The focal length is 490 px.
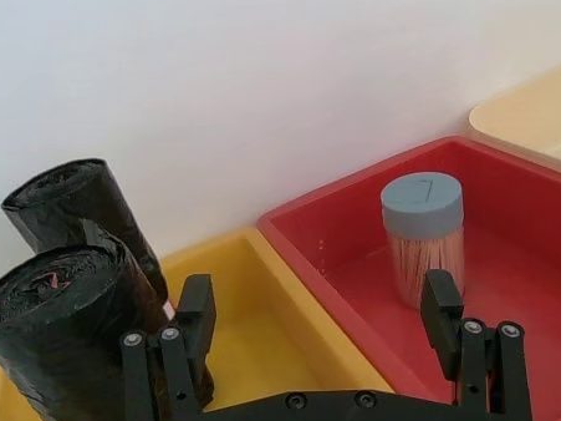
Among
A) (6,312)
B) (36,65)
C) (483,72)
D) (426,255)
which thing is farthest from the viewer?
(483,72)

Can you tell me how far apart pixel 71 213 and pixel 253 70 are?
0.162 meters

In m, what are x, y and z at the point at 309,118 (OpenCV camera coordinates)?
(0.021, -0.066, 0.360)

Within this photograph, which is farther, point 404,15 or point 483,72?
point 483,72

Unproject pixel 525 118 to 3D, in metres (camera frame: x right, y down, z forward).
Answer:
(0.233, -0.087, 0.457)

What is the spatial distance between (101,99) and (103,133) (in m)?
0.020

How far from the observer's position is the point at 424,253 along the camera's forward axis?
1.013ft

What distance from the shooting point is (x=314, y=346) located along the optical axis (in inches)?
10.65

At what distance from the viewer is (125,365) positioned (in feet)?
0.464

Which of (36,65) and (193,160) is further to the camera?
(193,160)

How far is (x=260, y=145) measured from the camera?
0.347 m

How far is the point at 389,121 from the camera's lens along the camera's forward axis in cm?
39.6

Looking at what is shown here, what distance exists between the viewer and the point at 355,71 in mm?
367

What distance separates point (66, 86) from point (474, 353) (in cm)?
25.1

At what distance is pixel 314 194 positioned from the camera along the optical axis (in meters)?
0.376

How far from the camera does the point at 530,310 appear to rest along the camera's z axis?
1.029 ft

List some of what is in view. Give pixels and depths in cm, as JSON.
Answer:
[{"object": "garbage bag", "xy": [52, 340], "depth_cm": 13.8}]

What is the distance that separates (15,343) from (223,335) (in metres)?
0.230
